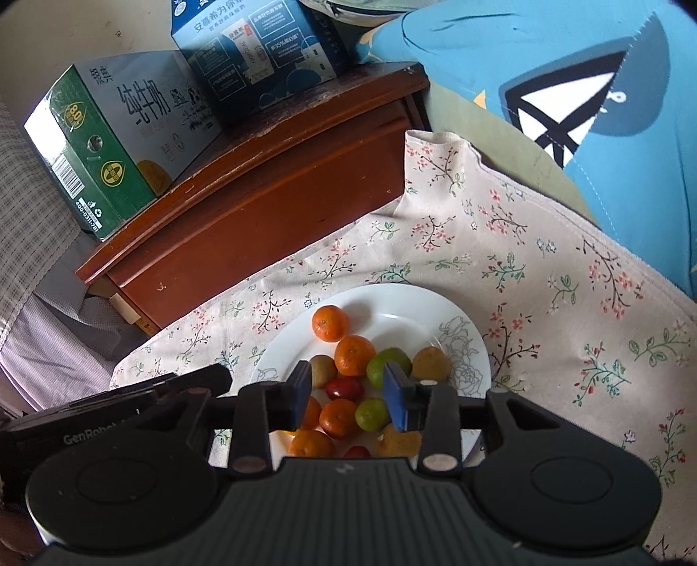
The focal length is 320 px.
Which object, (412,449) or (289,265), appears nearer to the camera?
(412,449)

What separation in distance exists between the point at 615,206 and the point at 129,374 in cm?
57.6

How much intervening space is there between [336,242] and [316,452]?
25.8cm

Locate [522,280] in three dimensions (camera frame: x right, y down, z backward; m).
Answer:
(0.151, -0.010, -0.245)

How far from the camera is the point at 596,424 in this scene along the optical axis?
14.8cm

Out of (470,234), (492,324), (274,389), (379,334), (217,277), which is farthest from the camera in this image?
(217,277)

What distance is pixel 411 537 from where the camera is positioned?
0.038 meters

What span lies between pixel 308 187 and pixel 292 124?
0.081 meters

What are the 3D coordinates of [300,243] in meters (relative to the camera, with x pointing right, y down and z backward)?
(-0.053, -0.061, -0.394)

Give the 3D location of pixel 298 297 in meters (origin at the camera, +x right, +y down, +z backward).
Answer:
(-0.049, 0.005, -0.348)

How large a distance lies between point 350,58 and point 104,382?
0.763 metres

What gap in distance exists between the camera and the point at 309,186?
1.142 feet

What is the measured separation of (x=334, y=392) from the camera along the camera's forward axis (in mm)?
235

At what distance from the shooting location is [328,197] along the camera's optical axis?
0.362 meters

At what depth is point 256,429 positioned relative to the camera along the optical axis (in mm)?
69

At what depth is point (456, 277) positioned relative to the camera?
0.915 ft

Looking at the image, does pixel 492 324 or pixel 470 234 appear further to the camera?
pixel 470 234

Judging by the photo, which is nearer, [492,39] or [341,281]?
[492,39]

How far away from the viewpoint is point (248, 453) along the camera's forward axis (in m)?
0.060

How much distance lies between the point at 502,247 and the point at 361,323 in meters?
0.147

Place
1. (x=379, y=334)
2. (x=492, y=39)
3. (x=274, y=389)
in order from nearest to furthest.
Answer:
(x=274, y=389)
(x=492, y=39)
(x=379, y=334)

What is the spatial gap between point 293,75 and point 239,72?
98 mm

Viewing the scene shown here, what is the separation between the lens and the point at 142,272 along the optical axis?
0.364 metres
